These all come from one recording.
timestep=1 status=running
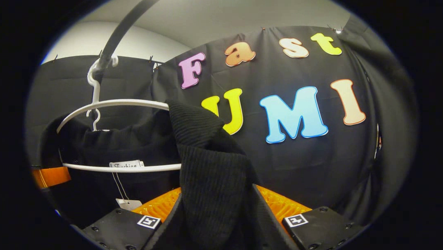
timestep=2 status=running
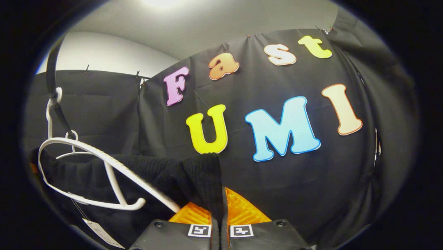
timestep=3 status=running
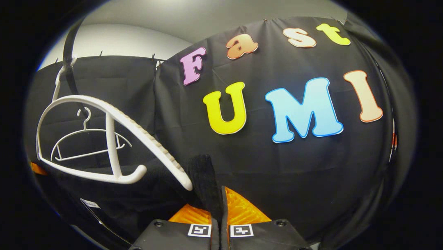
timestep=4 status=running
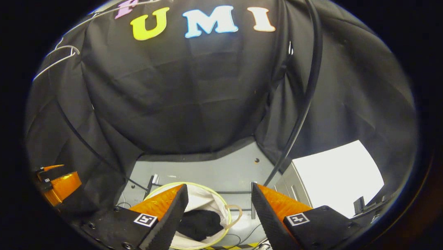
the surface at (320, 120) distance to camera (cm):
60
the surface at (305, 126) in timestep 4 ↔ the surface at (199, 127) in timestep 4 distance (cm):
70
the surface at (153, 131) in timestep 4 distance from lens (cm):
85
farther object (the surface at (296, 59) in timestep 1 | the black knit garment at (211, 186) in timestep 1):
surface at (296, 59) in timestep 1
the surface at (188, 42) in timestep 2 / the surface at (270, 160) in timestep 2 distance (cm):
306
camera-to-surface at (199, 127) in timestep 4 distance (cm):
90
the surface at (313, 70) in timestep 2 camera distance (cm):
53
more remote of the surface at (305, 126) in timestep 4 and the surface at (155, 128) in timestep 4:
surface at (155, 128) in timestep 4
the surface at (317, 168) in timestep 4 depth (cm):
32
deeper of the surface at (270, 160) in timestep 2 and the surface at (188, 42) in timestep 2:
surface at (188, 42) in timestep 2
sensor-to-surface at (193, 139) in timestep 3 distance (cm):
83
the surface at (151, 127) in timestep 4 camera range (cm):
83
